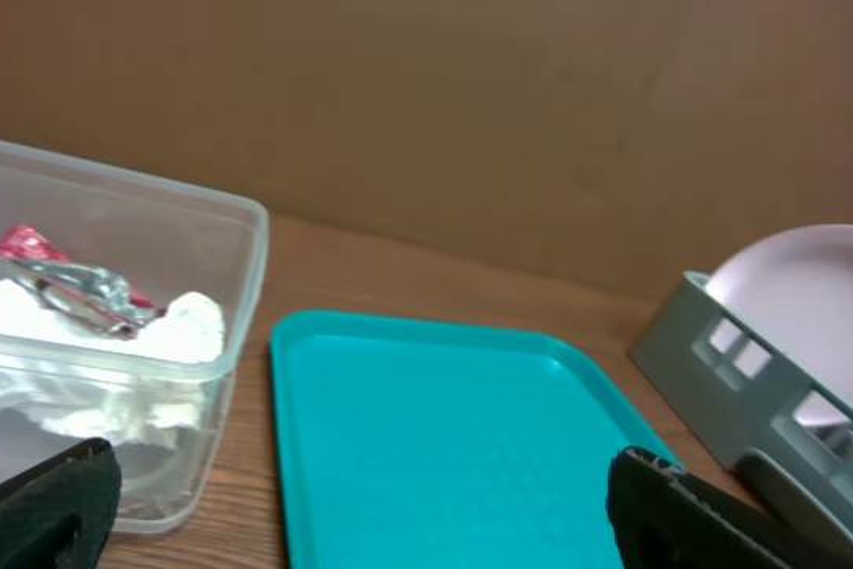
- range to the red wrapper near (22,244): 0.332 meters
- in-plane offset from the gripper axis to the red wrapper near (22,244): 0.224 meters left, 0.049 meters down
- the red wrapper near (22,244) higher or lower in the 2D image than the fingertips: higher
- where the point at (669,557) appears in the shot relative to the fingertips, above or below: below
